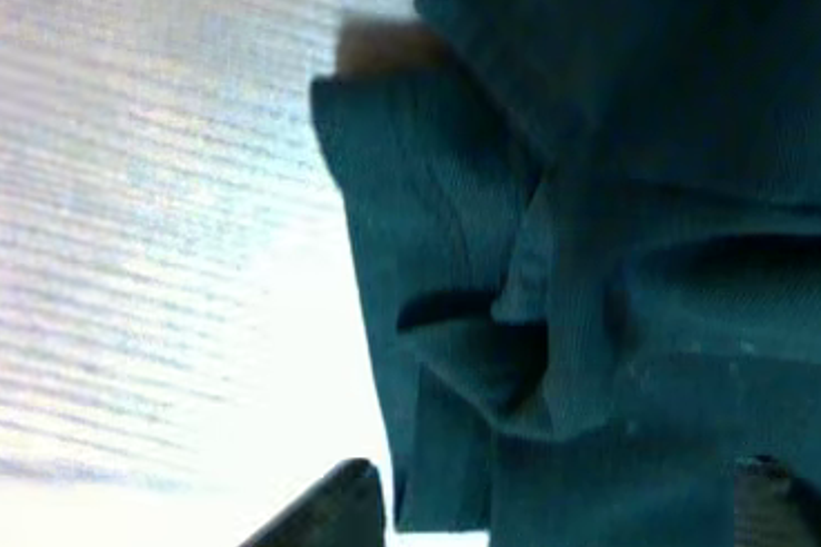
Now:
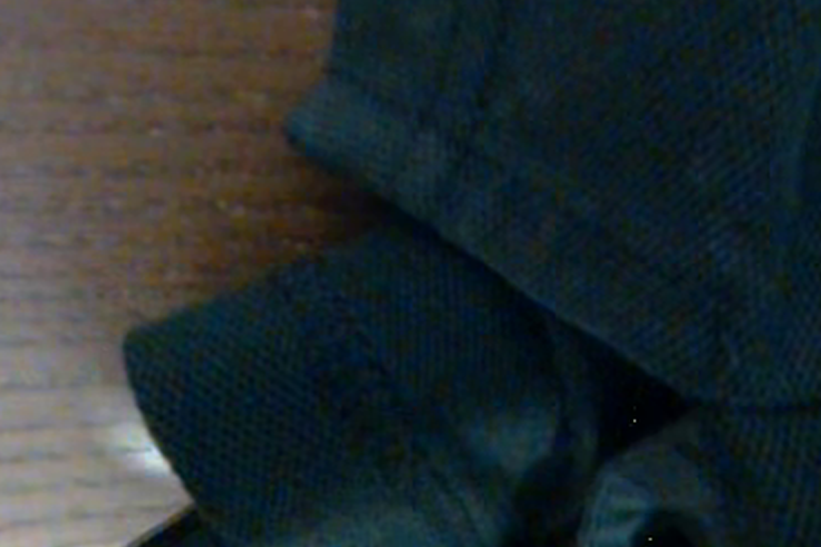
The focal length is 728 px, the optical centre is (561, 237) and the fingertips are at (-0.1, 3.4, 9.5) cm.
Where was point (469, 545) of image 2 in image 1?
[465, 272]
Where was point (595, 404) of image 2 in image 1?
[528, 183]
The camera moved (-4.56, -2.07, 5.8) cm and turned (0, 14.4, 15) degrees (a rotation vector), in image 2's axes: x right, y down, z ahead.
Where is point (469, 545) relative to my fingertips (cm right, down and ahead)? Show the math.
In image 1: (465, 272)
Lens distortion: small
Without the rotation = (465, 272) rotated by (0, -14.4, -15) degrees = (284, 325)
Parallax in y = 325 - 545 = -220 px
Pixels from centre = 325 - 237 = 88 px
Depth = (focal length * move down - pixels from centre * move ahead) / parallax = (728 * (-2.07) - 88 * 5.8) / (-220) = (-1506.96 - 510.4) / (-220) = -2017.36 / (-220) = 9.2 cm
Right of the camera = (x - centre x) * depth / focal length = (469 - 561) * 9.2 / 728 = -1.2 cm
Down from the camera = (y - centre y) * depth / focal length = (545 - 237) * 9.2 / 728 = 3.9 cm
From the fingertips = (right, down, depth) - fingertips = (-1.2, 3.9, 9.2) - (-0.1, 3.4, 9.5) = (-1.1, 0.5, -0.3) cm
Would closing now pinch that exact spot? yes
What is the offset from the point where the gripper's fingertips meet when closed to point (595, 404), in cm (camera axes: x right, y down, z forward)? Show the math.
In image 1: (528, 183)
Lens distortion: small
Without the rotation = (528, 183) rotated by (0, -14.4, -15) degrees = (327, 216)
Parallax in x = 327 - 595 = -268 px
Pixels from centre = 327 - 561 = -234 px
Depth = (focal length * move right - pixels from centre * move ahead) / parallax = (728 * (-4.56) - (-234) * 5.8) / (-268) = (-3319.68 - (-1357.2)) / (-268) = -1962.48 / (-268) = 7.3 cm
Right of the camera = (x - centre x) * depth / focal length = (595 - 561) * 7.3 / 728 = 0.3 cm
Down from the camera = (y - centre y) * depth / focal length = (404 - 237) * 7.3 / 728 = 1.7 cm
From the fingertips = (right, down, depth) - fingertips = (0.3, 1.7, 7.3) - (-0.1, 3.4, 9.5) = (0.4, -1.7, -2.2) cm
Would closing now pinch that exact spot? no
